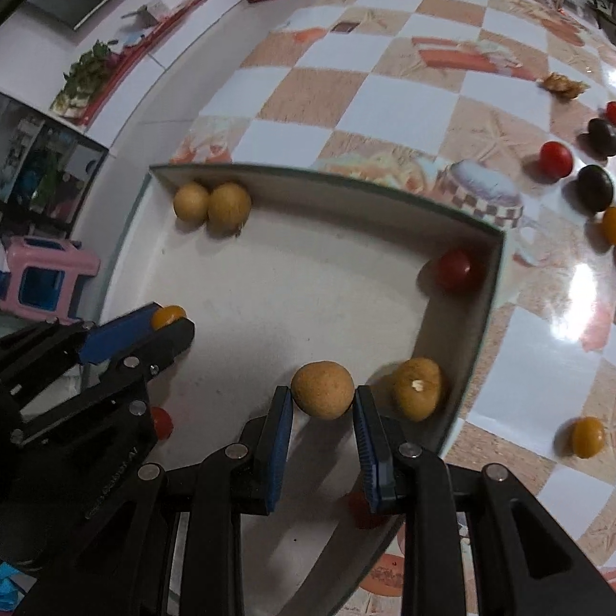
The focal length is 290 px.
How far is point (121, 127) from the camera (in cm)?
103.7
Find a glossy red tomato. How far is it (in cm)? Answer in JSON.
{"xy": [162, 421], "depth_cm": 15.0}
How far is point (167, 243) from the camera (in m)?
0.182
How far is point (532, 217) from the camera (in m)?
0.123
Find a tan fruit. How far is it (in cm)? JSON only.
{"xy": [321, 387], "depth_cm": 11.2}
